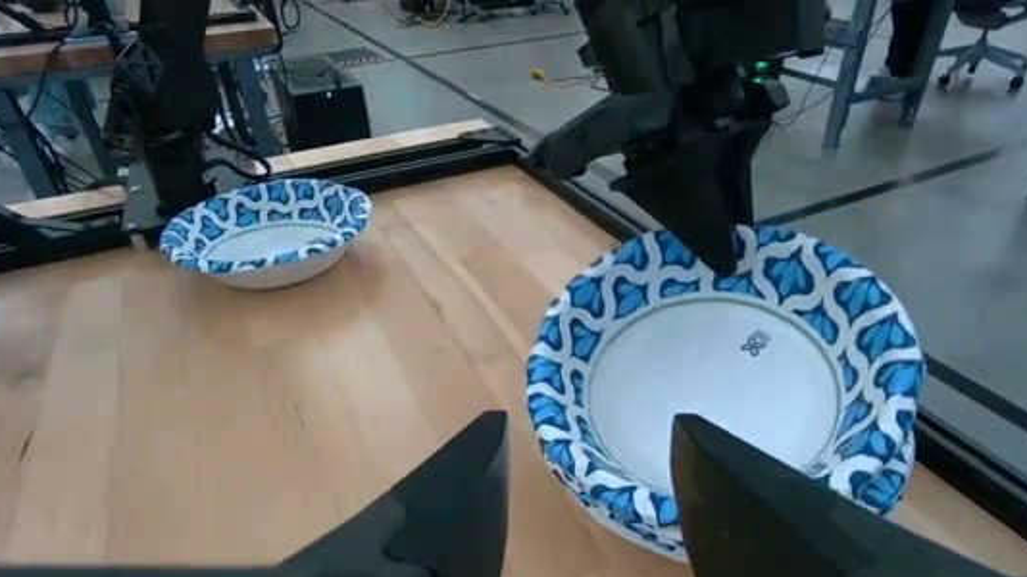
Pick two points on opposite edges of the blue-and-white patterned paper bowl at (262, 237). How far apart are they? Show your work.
Actual size ≈ 17.7 cm
Edges: (162, 233), (358, 233)
Size in pixels = 358 − 162 = 196 px
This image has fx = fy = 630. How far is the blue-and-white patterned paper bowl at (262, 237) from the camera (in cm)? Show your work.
Distance = focal length × actual size ÷ size in pixels = 630 × 17.7 ÷ 196 = 56.9 cm
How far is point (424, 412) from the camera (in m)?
0.411
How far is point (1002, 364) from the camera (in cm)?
172.4
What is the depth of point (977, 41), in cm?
377.4
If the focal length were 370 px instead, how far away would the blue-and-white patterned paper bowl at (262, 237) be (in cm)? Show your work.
Distance = focal length × actual size ÷ size in pixels = 370 × 17.7 ÷ 196 = 33.4 cm
